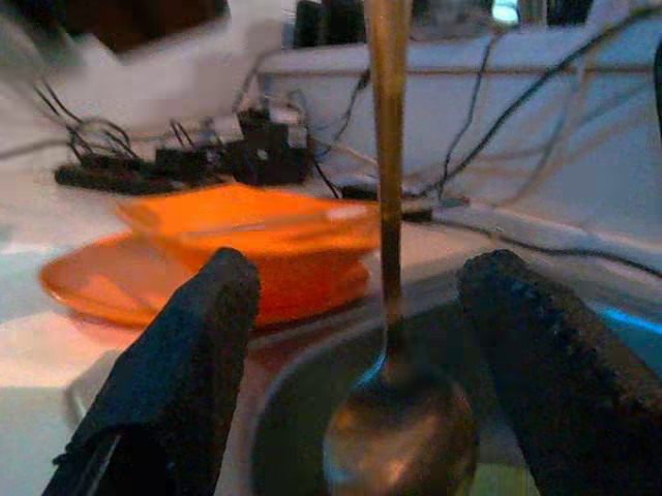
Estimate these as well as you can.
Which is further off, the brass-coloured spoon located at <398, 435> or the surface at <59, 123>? surface at <59, 123>
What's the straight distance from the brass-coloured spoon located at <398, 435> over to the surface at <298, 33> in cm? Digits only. 86.1
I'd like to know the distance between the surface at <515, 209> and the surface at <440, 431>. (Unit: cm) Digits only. 45.0
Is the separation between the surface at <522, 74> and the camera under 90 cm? yes
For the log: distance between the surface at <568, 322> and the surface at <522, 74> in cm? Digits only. 46.5
